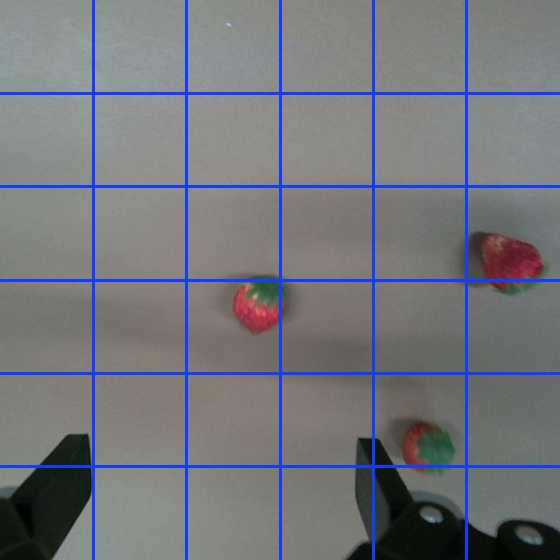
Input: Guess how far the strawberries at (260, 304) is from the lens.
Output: 26.2cm
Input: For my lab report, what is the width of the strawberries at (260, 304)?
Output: 3.4cm
